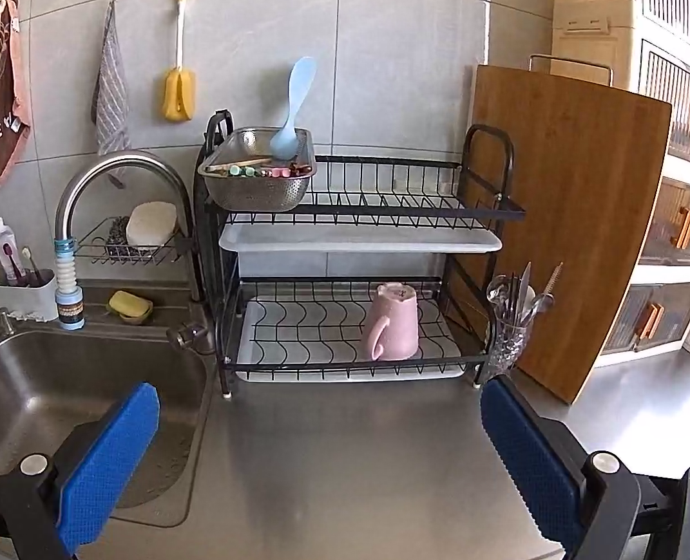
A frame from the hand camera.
two-tier black dish rack (x, y) = (x=354, y=267)
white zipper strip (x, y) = White zipper strip not visible.
blue rice paddle in view = Yes.
